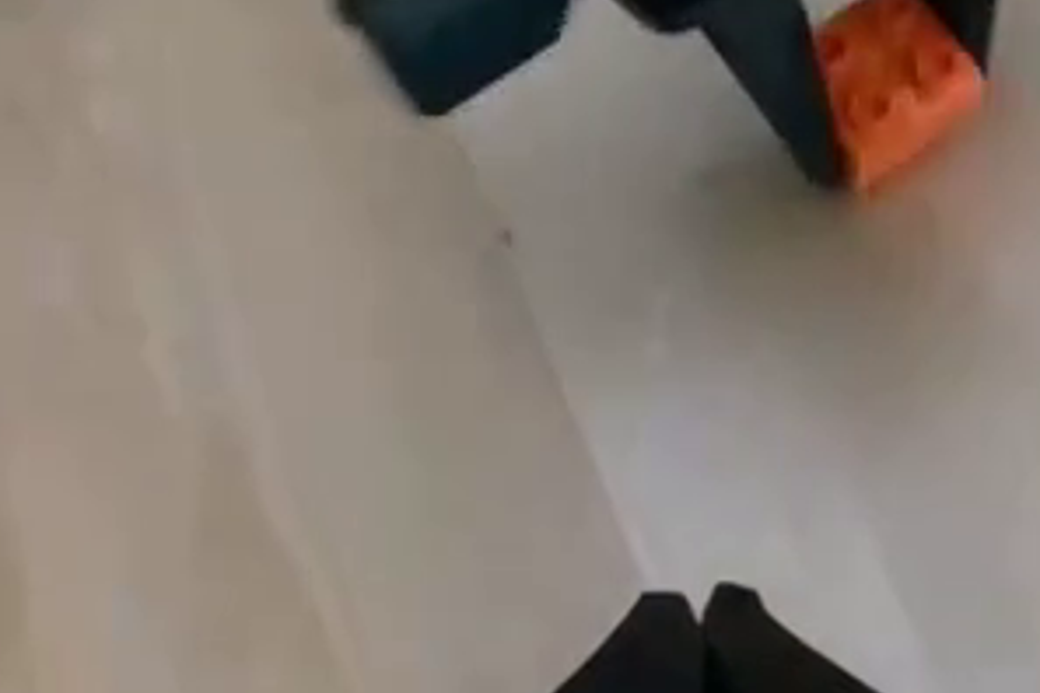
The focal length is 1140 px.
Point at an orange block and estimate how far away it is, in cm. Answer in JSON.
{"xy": [894, 78], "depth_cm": 23.2}
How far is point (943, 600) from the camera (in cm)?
22.7
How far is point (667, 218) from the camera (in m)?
0.26
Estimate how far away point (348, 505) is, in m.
0.26
